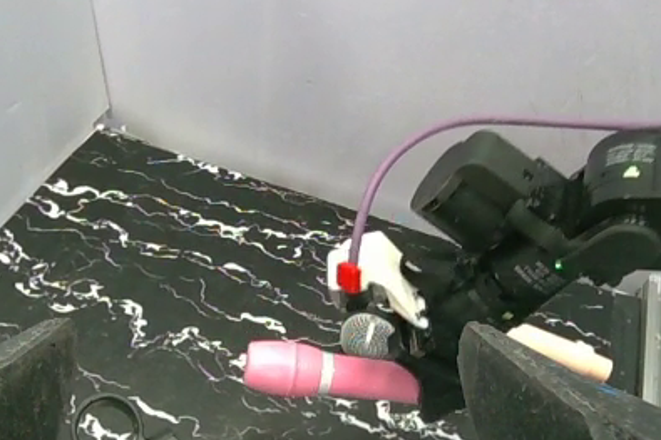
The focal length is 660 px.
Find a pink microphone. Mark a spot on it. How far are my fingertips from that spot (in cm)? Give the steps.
Where the fingertips would meet: at (267, 338), depth ~ 14.9 cm
Pink microphone: at (281, 368), depth ~ 52.2 cm
Forward = object depth - fingertip depth = 52.2 - 14.9 = 37.3 cm
Right of the fingertips ~ 0.7 cm
Down from the fingertips ~ 7.0 cm
Distance = sqrt(forward**2 + right**2 + down**2) = sqrt(37.3**2 + 0.7**2 + 7.0**2) = 38.0 cm
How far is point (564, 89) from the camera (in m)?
0.645
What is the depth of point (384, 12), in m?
0.671
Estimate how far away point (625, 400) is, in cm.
9.8
